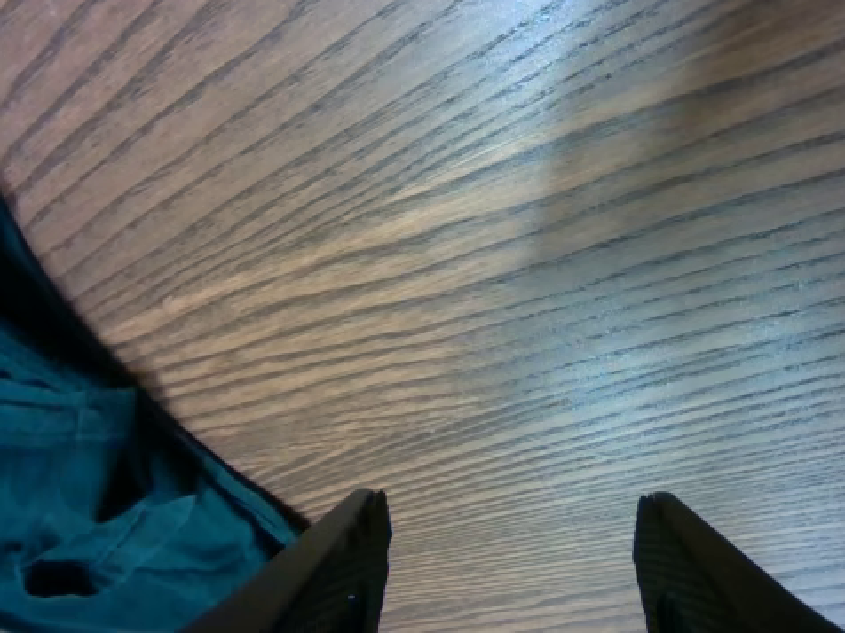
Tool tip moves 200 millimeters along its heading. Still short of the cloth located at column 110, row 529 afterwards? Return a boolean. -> False
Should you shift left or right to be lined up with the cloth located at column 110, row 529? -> Left, that's it.
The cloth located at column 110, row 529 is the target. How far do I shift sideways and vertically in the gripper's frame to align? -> Move the gripper 175 millimeters to the left and 120 millimeters down.
